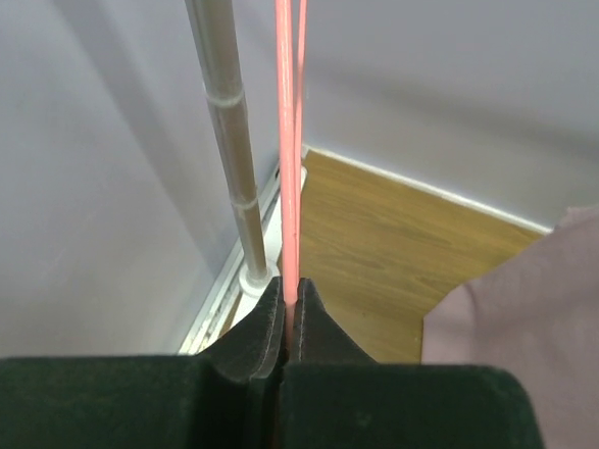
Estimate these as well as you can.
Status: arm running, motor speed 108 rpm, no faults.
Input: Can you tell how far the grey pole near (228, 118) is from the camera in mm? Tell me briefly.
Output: Roughly 233 mm.
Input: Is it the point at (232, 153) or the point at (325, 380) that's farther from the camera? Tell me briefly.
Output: I think the point at (232, 153).
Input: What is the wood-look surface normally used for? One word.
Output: Walking
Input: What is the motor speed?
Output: The motor speed is 108 rpm.
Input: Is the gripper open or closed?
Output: The gripper is closed on a thin pink-red object.
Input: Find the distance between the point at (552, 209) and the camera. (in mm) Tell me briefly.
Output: That's 575 mm.
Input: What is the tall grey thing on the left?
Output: A metal pole
